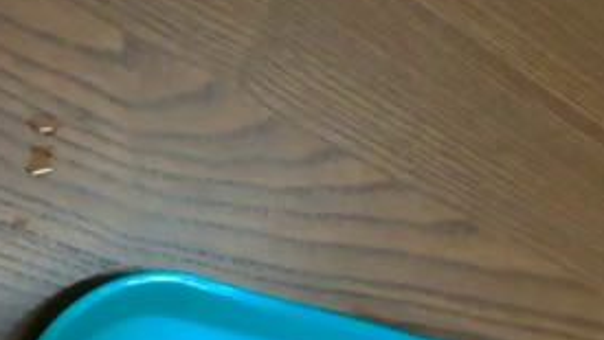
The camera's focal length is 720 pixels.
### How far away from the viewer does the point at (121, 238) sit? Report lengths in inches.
The depth is 10in.

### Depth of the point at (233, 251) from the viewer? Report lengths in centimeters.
Approximately 28cm.

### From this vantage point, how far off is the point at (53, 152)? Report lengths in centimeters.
It's roughly 26cm from the lens.

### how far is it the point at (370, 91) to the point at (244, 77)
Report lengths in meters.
0.06m or so.

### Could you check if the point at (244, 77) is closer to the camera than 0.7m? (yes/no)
Yes.

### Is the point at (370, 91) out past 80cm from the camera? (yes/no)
No.

